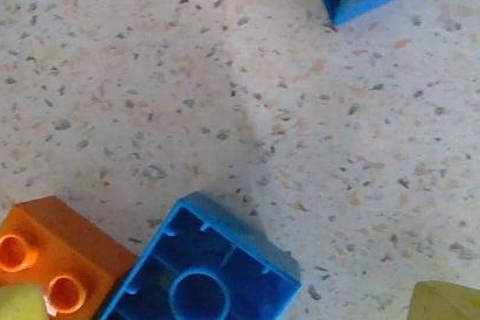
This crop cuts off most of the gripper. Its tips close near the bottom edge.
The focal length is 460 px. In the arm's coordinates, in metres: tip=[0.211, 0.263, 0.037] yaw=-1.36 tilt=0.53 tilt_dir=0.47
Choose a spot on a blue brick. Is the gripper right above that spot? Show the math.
Blue brick: pixel (209, 285)
Going straight down, the gripper lands at: (232, 296)
Gap right in the image ≈ -0.006 m
Gap up in the image ≈ 0.001 m
Image right, in the arm's axes = (cos(yaw), sin(yaw)) = (cos(-1.36), sin(-1.36)) = (0.209, -0.978)
Image up, in the arm's axes = (-sin(yaw), cos(yaw)) = (0.978, 0.209)
Move = gap right × image right + gap up × image up = -0.006 × (0.209, -0.978) + 0.001 × (0.978, 0.209) = (0.000, 0.006) m
New position = tip + move = (0.211, 0.263) + (0.000, 0.006) = (0.211, 0.269) m
Length of the move = √(0.000² + 0.006²) = 0.006 m
Lined up (within 0.02 m)? 0.006 < 0.02, so yes
